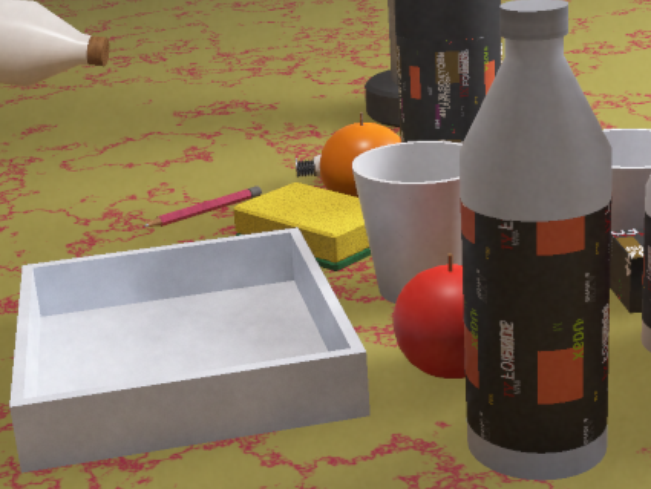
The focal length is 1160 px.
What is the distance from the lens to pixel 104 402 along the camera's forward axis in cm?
59.9

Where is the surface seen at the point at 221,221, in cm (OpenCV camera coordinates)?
(-8.4, -1.8, 93.2)

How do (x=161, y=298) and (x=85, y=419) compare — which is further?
(x=161, y=298)

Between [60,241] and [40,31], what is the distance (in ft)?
1.083

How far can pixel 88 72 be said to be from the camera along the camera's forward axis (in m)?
1.471

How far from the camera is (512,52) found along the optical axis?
1.702 ft

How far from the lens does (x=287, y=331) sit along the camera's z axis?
730 mm

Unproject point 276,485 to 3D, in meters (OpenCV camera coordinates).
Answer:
(-0.024, 0.119, 0.579)

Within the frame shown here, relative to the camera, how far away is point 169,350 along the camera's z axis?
71.7 centimetres

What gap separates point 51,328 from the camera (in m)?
0.757

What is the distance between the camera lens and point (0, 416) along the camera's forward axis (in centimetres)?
66.0

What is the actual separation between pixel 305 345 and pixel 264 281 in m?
0.100

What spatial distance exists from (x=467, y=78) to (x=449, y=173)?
0.243 ft

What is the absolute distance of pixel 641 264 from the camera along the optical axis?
71.8 cm

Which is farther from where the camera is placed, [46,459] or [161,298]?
[161,298]

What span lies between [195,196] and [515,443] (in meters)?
0.492

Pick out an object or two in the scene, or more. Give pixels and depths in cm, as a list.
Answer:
- bottle [536,259]: 52.6 cm
- tray [176,334]: 73.6 cm
